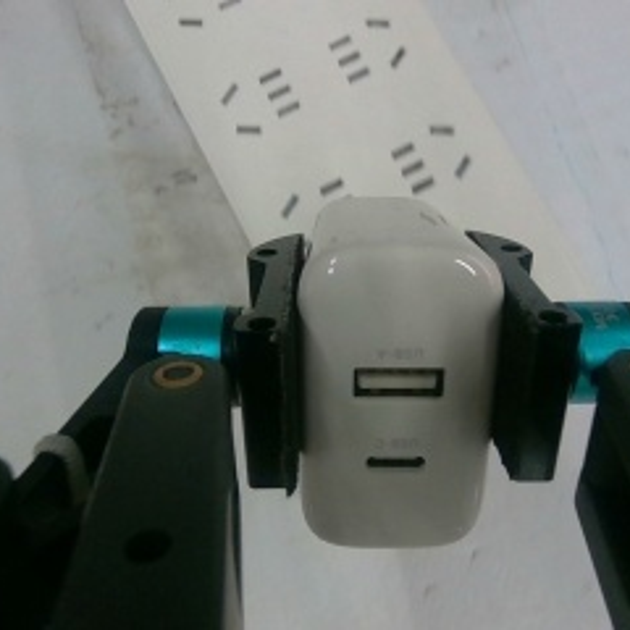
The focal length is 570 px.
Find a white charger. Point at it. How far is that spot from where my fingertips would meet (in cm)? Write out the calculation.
Where the fingertips would meet: at (383, 347), depth ≈ 11.2 cm
White charger: at (402, 290), depth ≈ 8.8 cm
Ahead = object depth - fingertip depth = 8.8 - 11.2 = -2.4 cm
Right of the fingertips ≈ 0.1 cm
Down from the fingertips ≈ -1.0 cm
Straight-line distance = √(ahead² + right² + down²) = √((-2.4)² + 0.1² + (-1.0)²) = 2.6 cm
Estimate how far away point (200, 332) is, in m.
0.091
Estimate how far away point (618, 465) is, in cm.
7.3
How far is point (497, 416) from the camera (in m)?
0.096
